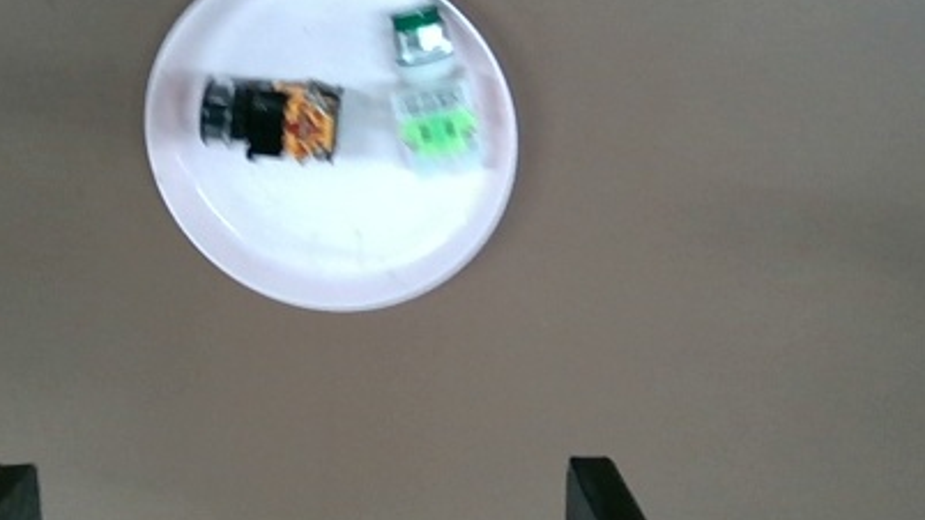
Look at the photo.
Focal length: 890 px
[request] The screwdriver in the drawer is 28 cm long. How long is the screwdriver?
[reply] 28 cm
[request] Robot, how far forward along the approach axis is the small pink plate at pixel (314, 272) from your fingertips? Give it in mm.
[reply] About 316 mm.
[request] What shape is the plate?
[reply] The plate is round.
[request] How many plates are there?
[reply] There is one plate.
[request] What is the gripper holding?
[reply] The gripper isn't holding anything.
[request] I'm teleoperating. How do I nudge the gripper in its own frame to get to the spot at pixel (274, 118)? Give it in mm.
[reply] Left 34 mm, then up 51 mm, then forward 272 mm.
